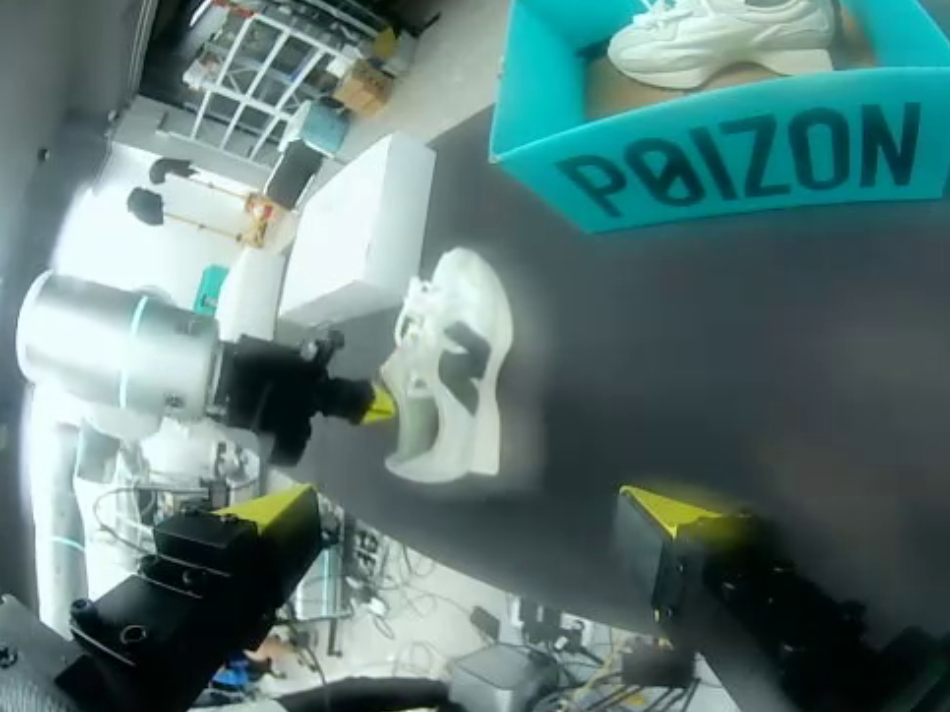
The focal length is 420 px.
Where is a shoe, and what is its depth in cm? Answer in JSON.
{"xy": [453, 329], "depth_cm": 46.7}
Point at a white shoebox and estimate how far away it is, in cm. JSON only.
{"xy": [353, 268], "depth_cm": 60.9}
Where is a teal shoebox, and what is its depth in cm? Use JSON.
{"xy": [718, 146], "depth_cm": 24.2}
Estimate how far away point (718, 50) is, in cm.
29.2
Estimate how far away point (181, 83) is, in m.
3.237
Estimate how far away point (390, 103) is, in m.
2.834
